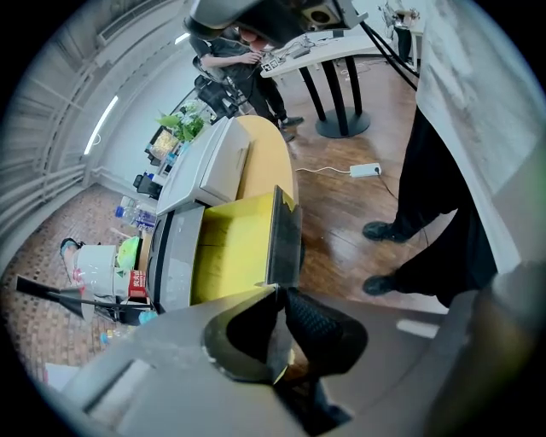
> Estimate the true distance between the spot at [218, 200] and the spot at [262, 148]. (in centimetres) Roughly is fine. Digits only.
13
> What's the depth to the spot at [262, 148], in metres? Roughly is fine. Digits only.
0.24
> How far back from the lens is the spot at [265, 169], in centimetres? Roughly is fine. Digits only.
21
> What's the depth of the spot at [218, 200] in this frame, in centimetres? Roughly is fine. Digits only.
19
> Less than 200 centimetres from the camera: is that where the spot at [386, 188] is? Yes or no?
yes
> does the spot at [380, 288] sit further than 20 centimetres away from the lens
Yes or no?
yes
